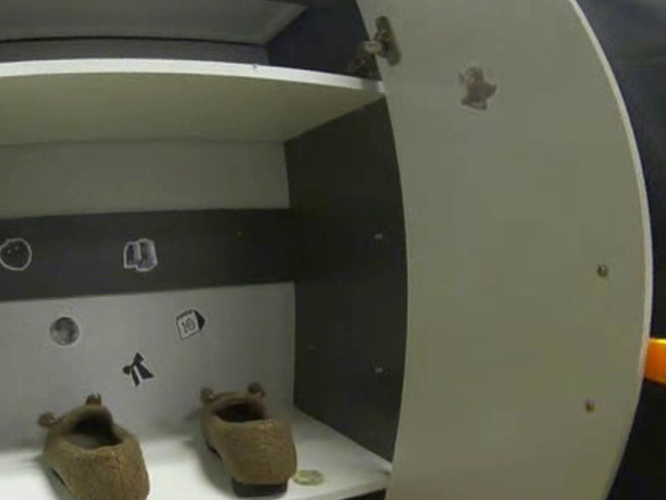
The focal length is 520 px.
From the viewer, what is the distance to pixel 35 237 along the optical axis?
0.566 metres

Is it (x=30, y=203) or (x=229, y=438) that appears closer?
(x=229, y=438)

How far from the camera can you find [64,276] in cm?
58.4

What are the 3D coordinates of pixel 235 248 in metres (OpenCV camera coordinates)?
(-0.141, -0.002, 0.725)

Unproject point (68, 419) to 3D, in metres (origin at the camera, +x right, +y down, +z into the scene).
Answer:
(-0.276, 0.212, 0.463)

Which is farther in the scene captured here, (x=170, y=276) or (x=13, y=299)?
(x=170, y=276)

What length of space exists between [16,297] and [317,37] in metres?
0.572

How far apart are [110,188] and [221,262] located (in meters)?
0.196

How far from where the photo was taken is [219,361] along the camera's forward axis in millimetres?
702

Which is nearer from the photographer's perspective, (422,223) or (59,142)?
(422,223)

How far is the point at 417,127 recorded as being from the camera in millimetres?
513

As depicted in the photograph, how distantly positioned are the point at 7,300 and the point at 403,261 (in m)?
0.488

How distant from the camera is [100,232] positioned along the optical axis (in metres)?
0.616

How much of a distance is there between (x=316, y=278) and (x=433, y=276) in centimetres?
24.1

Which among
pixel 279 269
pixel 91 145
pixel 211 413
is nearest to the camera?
pixel 211 413

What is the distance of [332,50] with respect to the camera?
2.053 ft

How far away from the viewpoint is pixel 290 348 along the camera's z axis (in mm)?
758

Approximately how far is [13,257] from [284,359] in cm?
43.4

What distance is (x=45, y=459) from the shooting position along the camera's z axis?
0.463m

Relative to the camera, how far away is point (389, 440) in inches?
21.13

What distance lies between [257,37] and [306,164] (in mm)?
246

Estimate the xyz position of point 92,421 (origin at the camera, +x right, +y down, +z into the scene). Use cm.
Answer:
(-25.6, 21.8, 48.3)

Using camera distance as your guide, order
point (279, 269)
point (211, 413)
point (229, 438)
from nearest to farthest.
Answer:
point (229, 438) < point (211, 413) < point (279, 269)
